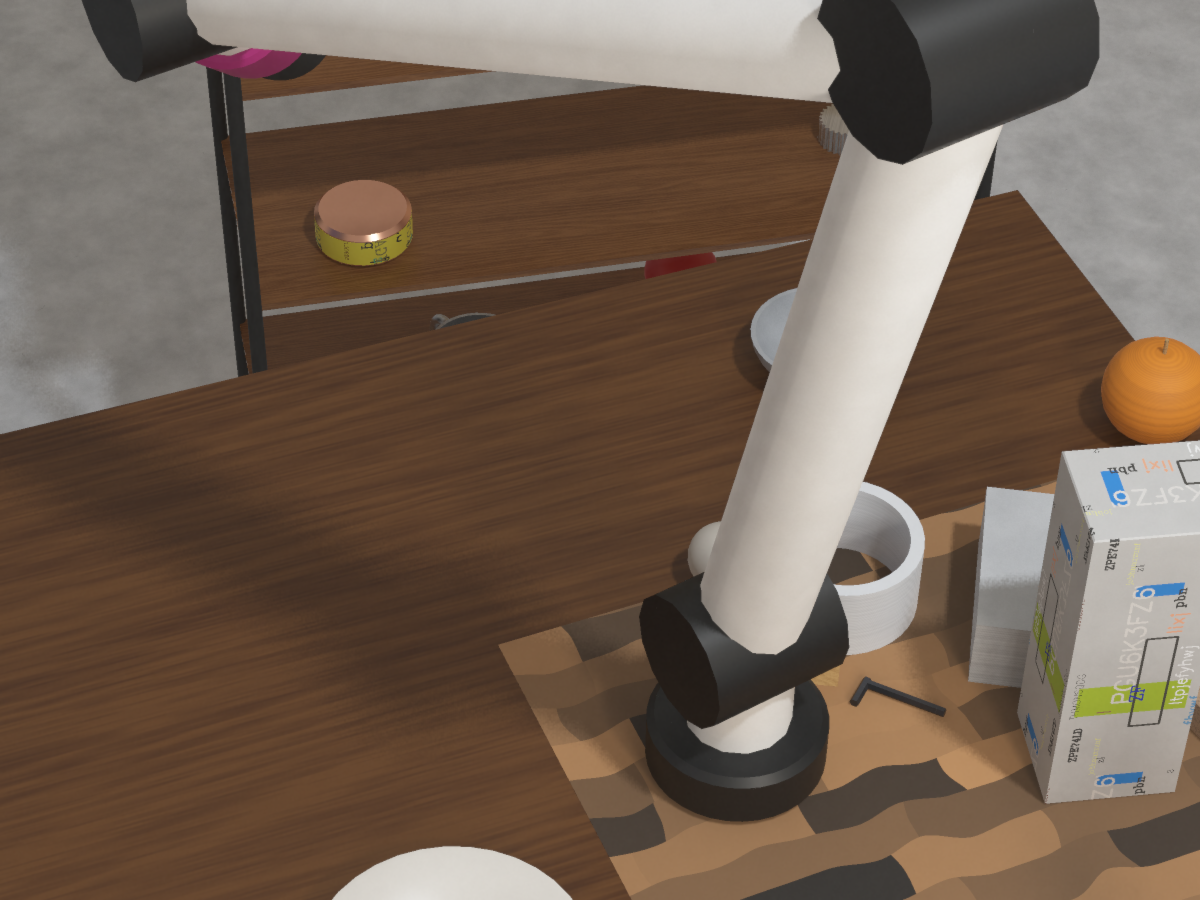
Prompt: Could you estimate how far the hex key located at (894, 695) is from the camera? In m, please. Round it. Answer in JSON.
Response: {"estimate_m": 1.6}

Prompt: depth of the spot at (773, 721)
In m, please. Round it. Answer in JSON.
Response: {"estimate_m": 1.5}

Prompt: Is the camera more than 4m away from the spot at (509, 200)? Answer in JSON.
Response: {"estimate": false}

